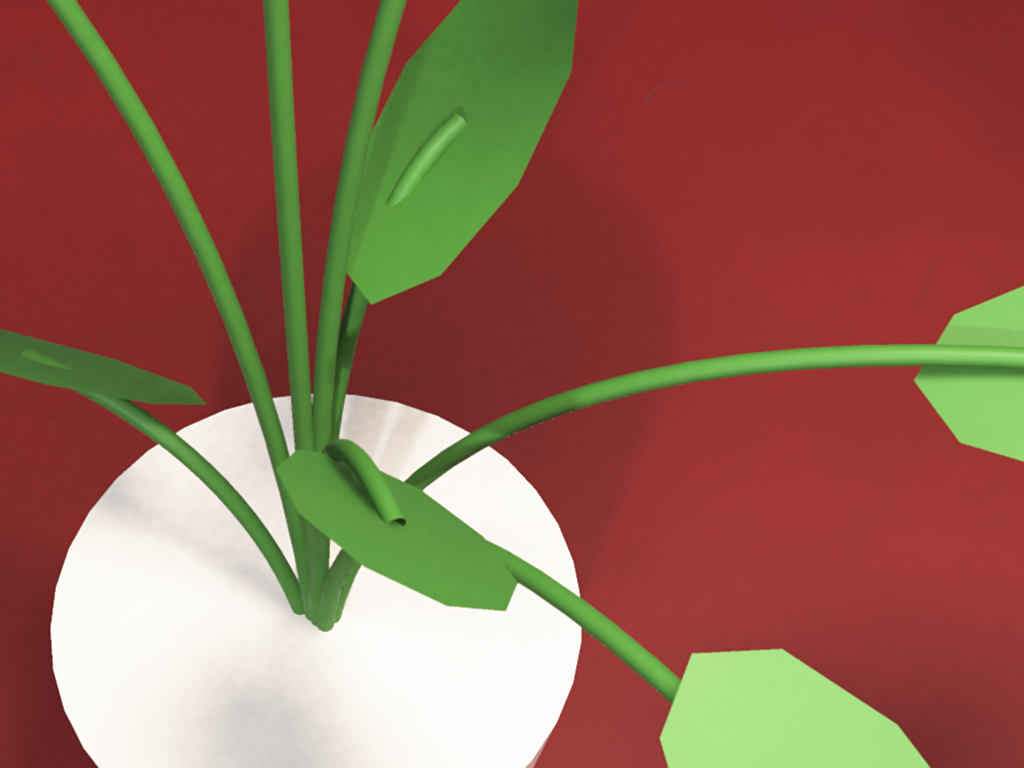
What's the depth to the point at (274, 691)? Tell me briefly. It's about 54.5 centimetres away.
Tell me which of the point at (539, 153) and the point at (270, 11) sits nearer to the lens. Tell me briefly. I'd say the point at (270, 11).
the depth at the point at (883, 503)? Tell me briefly. 69.8 centimetres.
Say whether the point at (545, 764) sits closer to the lens than the point at (435, 737) does. Write 1 for yes and 0 for no. 0
In the actual world, the point at (274, 691) is how far from the point at (83, 630)? Tell me briefly. roughly 4.5 centimetres
What is the distance between the camera and the point at (83, 630)? Tell me briefly. I'd estimate 55.2 centimetres.
Give me the direct distance from the point at (270, 11) to the point at (435, 737). Tell me briefly. Around 20.0 centimetres, point to point.
